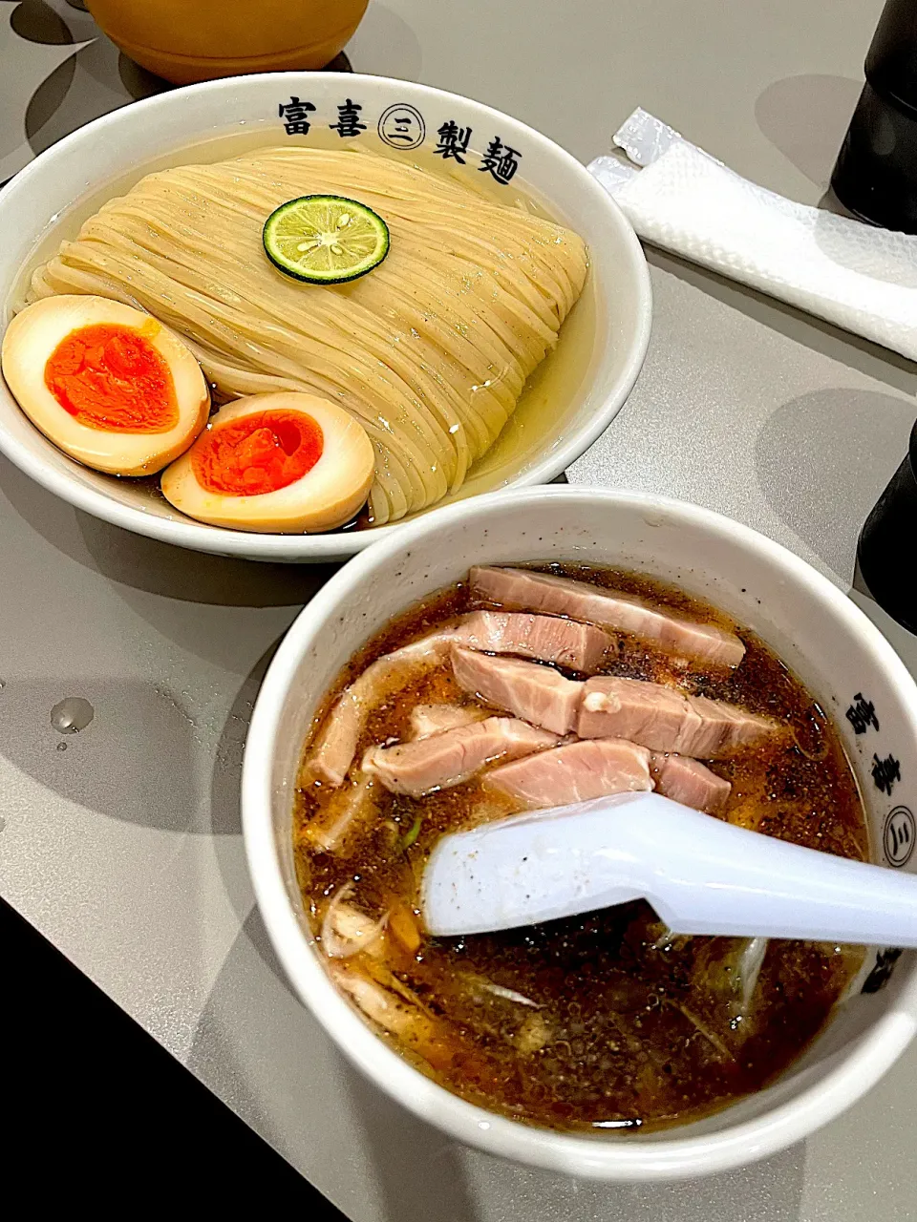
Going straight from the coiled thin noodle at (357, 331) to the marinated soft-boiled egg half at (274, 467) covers 0.05 m.
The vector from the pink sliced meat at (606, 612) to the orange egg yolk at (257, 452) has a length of 0.11 m.
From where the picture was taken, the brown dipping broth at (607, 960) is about 0.28 m away.
